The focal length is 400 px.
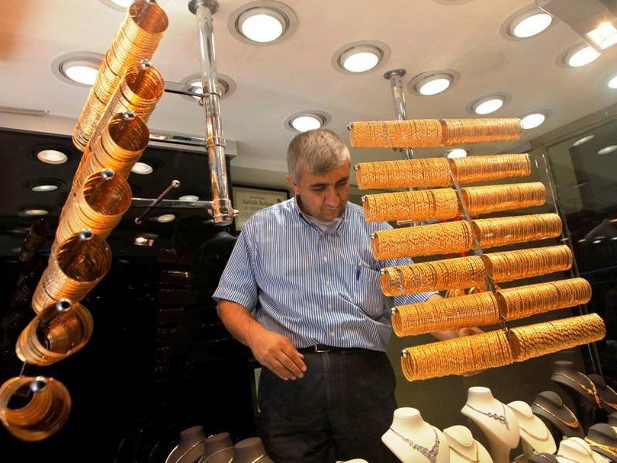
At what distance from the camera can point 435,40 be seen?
1159 mm

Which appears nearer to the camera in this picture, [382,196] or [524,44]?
[382,196]

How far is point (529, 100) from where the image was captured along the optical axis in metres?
1.43

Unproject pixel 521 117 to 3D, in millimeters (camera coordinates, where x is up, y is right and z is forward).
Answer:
(407, 763, 1422)

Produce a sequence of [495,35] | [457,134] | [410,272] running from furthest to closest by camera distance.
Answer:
1. [495,35]
2. [457,134]
3. [410,272]

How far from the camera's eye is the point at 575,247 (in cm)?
131

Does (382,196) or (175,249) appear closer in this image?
(382,196)

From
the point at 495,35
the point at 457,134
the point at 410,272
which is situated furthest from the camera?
the point at 495,35

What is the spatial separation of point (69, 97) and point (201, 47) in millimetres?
491

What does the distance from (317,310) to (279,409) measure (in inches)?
9.8

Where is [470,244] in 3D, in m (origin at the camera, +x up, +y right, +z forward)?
(-0.03, 0.36, 0.88)

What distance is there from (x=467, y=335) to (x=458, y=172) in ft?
1.24

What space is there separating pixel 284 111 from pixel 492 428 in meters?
1.06

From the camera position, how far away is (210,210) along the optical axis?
2.97 feet

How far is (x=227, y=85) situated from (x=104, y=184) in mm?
816

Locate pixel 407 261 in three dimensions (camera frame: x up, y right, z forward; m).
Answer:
(-0.08, 0.25, 1.01)

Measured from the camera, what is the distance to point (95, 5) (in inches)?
36.4

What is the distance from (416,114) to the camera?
1.43m

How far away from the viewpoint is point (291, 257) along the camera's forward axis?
40.2 inches

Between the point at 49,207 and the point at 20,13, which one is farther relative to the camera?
the point at 49,207

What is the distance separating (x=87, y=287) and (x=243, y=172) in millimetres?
920

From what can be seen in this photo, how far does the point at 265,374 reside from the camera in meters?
1.06

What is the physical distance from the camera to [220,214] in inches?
33.1
